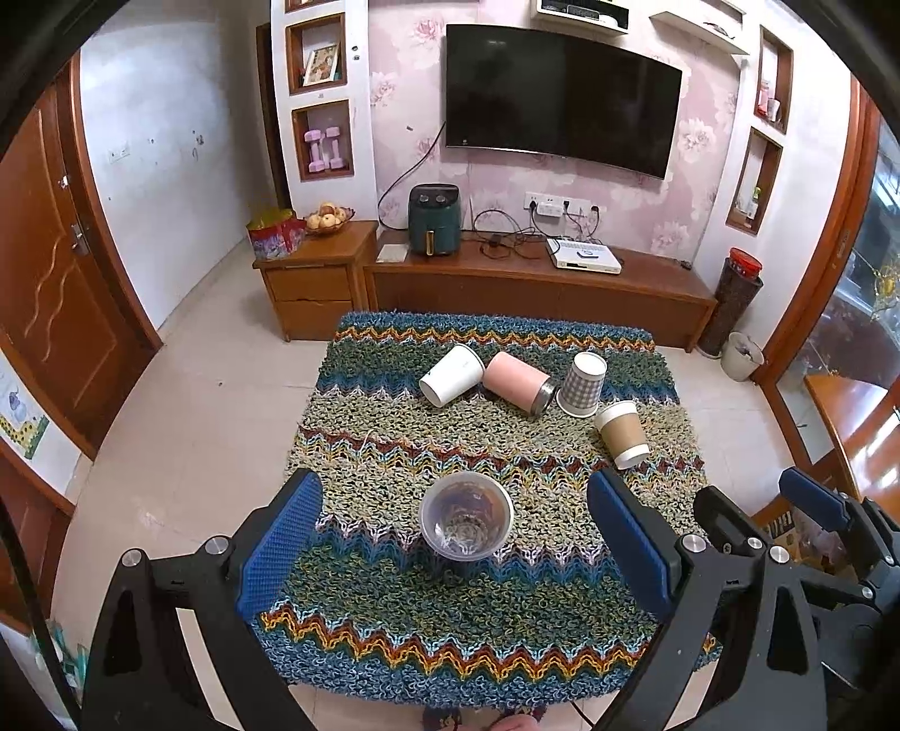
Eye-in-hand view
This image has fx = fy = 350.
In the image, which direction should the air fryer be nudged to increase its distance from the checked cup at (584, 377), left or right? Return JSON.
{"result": "left"}
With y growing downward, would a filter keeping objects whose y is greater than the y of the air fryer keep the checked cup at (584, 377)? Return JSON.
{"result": "yes"}
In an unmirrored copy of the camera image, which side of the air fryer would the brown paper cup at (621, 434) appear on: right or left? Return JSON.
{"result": "right"}
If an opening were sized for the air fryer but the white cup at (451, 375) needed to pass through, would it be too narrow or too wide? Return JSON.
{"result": "too wide"}
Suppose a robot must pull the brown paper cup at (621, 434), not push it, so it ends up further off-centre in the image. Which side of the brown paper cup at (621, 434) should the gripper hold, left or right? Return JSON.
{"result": "right"}
